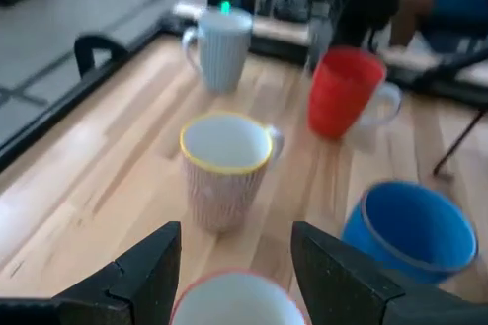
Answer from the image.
- From the gripper's point of view, is the patterned mug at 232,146 more than 0.01 meters off center from its aim line? True or false?
- true
- which object is closer to the fingertips, the red-rimmed mug at 239,317 or the white handle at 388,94? just the name please.
- the red-rimmed mug
- Sideways direction to move the gripper toward the blue mug at 408,227?
- right
- To get the red-rimmed mug at 239,317 over to the red mug at 351,89, would it have to go right or left in the image?
- right
- which way does the blue mug at 408,227 move in the image to get to the red mug at 351,89, up or down?
- up
- Depth check: is the patterned mug at 232,146 closer to or farther from the camera than the red-rimmed mug at 239,317 is? Answer closer or farther.
- farther
